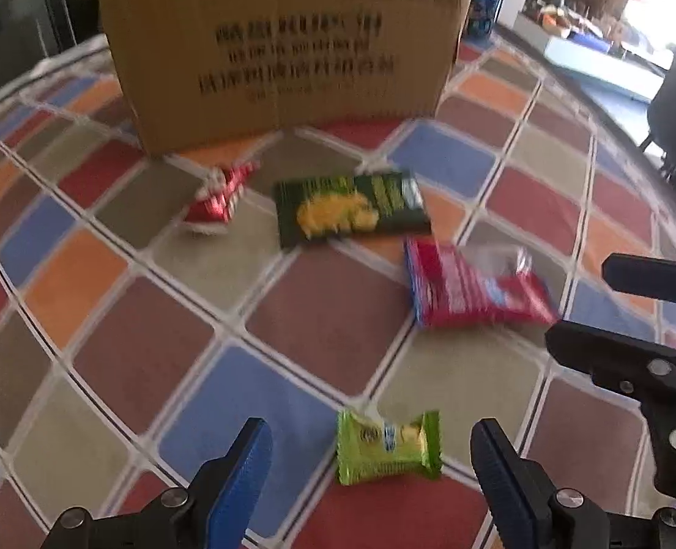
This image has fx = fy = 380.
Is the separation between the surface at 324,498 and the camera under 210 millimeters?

Yep.

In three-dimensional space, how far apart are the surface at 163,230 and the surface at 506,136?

273 millimeters.

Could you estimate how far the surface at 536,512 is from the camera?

59 millimeters.

